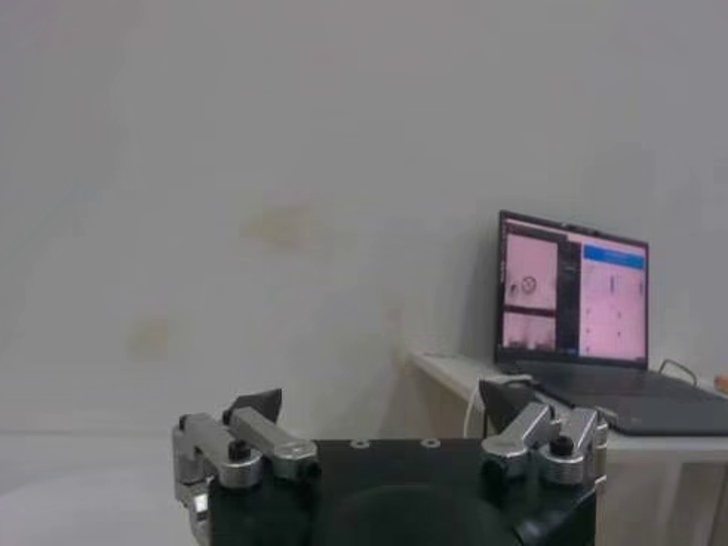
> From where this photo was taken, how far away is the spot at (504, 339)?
About 777 mm
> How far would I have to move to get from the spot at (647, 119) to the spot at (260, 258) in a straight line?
About 752 mm
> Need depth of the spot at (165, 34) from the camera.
About 647 mm
